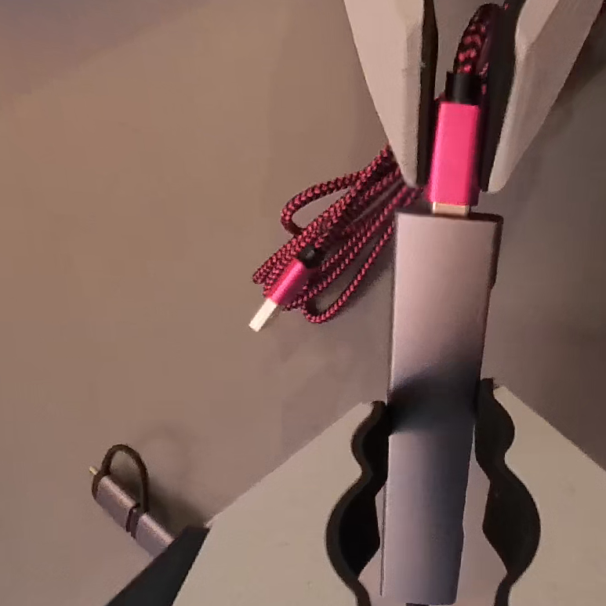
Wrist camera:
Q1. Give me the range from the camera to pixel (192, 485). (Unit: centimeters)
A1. 26.8 centimeters

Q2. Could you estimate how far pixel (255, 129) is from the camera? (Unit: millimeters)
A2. 278 millimeters

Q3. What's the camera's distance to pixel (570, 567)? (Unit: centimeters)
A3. 7.3 centimeters

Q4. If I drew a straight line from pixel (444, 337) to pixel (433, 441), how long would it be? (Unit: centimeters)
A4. 2.5 centimeters

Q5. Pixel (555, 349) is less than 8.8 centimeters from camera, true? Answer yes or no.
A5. No

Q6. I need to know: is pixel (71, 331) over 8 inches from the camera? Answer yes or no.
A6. Yes

